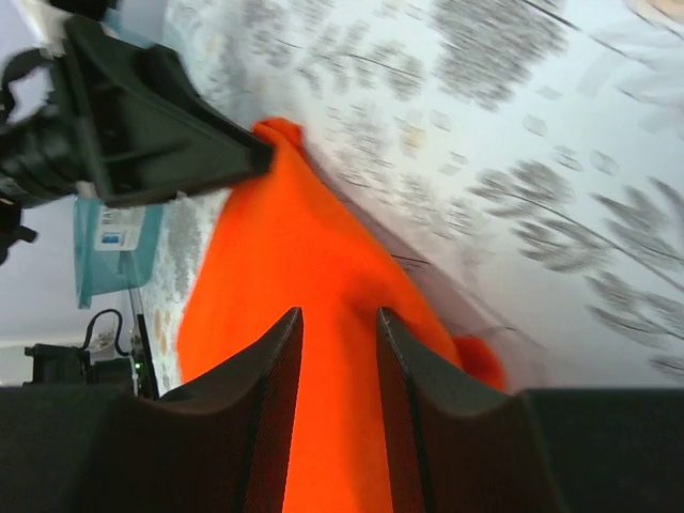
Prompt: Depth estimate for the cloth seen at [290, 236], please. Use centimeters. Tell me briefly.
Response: It's roughly 21.4 cm from the lens.

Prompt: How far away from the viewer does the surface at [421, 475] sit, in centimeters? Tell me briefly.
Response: Around 6.2 cm.

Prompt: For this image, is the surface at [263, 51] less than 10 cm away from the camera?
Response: no

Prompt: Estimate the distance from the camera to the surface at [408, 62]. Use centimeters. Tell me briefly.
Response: It's roughly 17.5 cm from the lens.

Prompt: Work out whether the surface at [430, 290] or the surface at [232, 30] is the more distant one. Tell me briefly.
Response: The surface at [232, 30] is the farther one.

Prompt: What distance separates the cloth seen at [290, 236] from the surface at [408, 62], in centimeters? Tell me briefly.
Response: It's about 9.7 cm.

